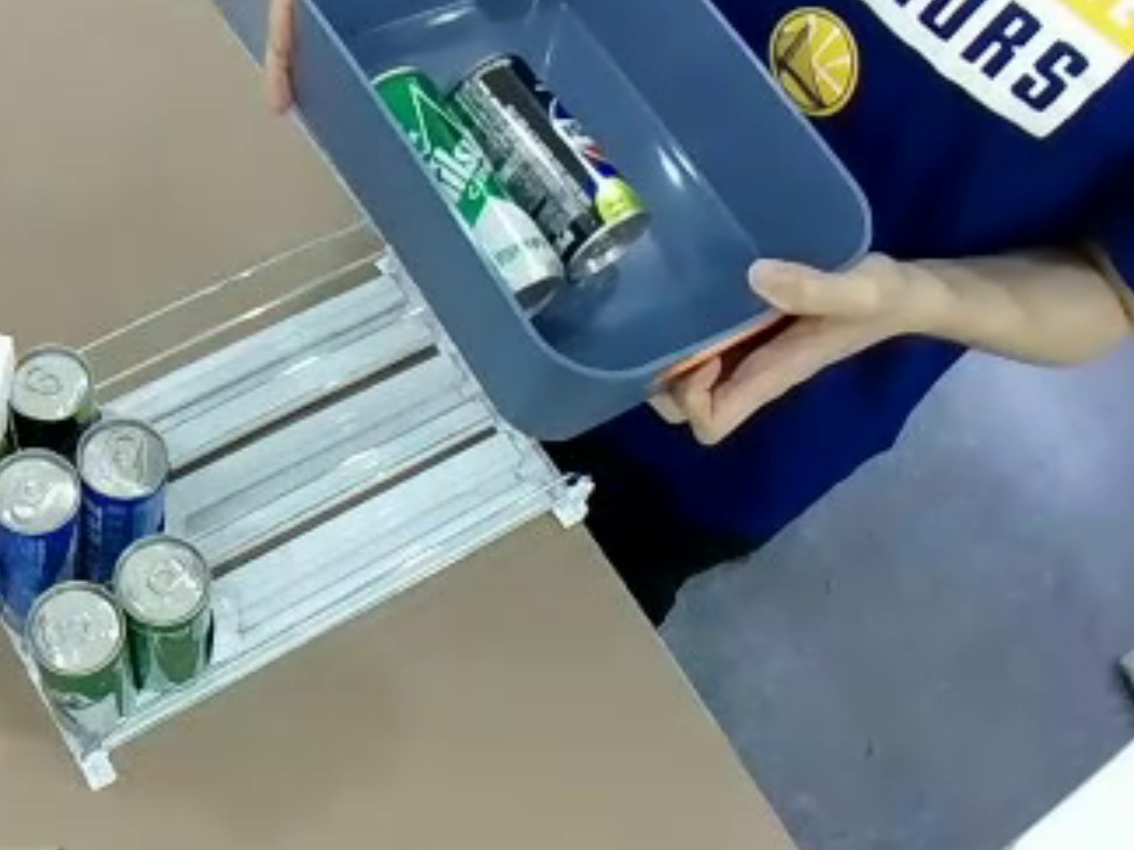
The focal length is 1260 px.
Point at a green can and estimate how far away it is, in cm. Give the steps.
Pixel: (162, 582)
Edges: (127, 620), (213, 601)
Size in pixels = sqrt((213 - 127)^2 + (620 - 601)^2) = 88 px
Physical size ≈ 4.6 cm
Depth = focal length * physical size / size in pixels = 1260 * 4.6 / 88 = 65.9 cm
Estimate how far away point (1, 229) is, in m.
0.897
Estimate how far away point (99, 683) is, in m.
0.664
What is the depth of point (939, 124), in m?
0.600
